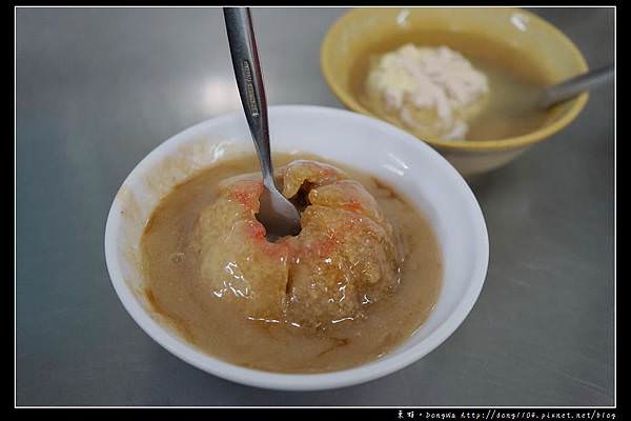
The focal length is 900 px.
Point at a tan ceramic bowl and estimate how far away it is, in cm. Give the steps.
Location: (466, 22)
Opposite edges: (325, 37), (586, 94)
Span in the image = sqrt((586 - 325)**2 + (94 - 37)**2) = 267 px
Actual span ~ 12.4 cm
Distance from the camera = focal length * actual span / span in the image = 900 * 12.4 / 267 = 41.8 cm
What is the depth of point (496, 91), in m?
0.42
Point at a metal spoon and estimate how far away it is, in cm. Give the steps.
Location: (258, 123)
Opposite edges: (235, 7), (283, 235)
Span in the image = sqrt((283 - 235)**2 + (235 - 7)**2) = 233 px
Actual span ~ 7.8 cm
Distance from the camera = focal length * actual span / span in the image = 900 * 7.8 / 233 = 30.1 cm
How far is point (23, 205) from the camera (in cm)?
38.5
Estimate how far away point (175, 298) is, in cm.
29.1
